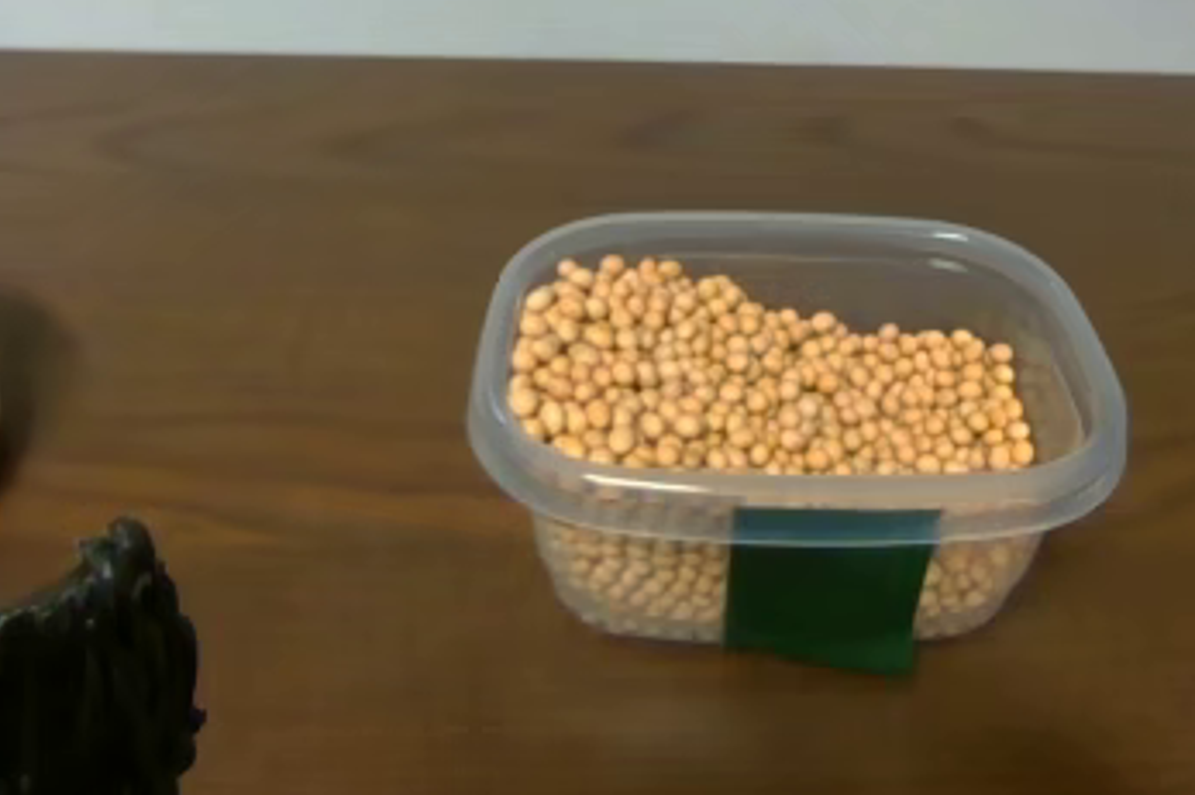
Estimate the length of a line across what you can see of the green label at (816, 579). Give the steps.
Actual size ≈ 4.8 cm
Edge pixels: (727, 568), (922, 594)
Size in the image = √((922 - 727)² + (594 - 568)²) = 197 px
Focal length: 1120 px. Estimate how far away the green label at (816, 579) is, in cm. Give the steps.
Distance = focal length · actual size / size in the image = 1120 · 4.8 / 197 = 27.3 cm
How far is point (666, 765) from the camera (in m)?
0.262
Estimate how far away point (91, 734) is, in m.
0.083
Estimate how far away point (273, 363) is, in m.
0.382
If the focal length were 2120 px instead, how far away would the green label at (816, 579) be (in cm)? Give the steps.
Distance = focal length · actual size / size in the image = 2120 · 4.8 / 197 = 51.7 cm
